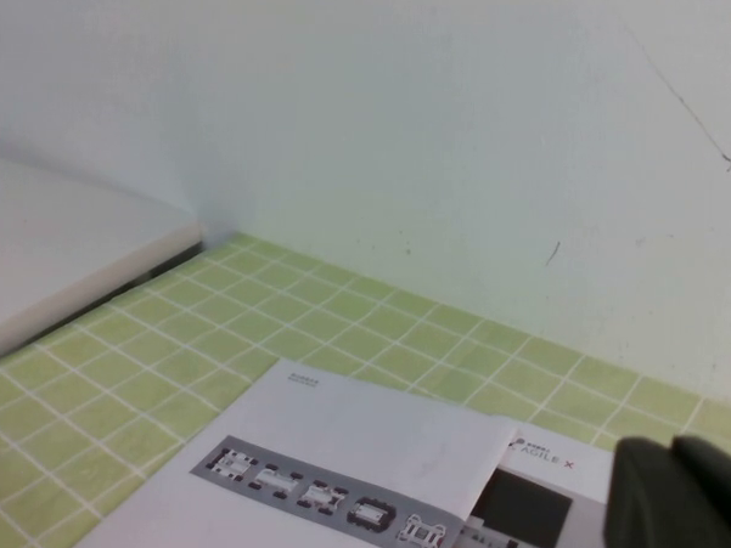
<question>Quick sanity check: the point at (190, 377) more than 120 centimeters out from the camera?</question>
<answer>Nope</answer>
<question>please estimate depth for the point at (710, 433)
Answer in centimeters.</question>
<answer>51.6</answer>
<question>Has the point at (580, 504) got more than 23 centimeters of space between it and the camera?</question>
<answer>Yep</answer>
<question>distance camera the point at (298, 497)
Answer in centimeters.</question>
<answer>47.3</answer>
